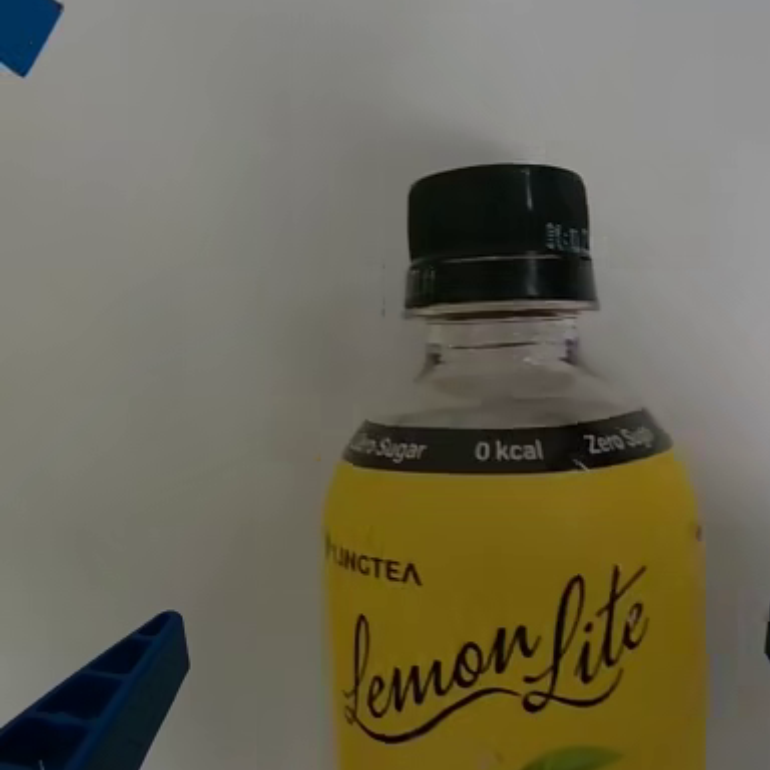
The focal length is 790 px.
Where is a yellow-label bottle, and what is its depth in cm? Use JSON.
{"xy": [512, 698], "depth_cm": 10.7}
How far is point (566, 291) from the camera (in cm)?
12.2
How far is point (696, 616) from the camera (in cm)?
12.4
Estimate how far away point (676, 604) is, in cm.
11.6
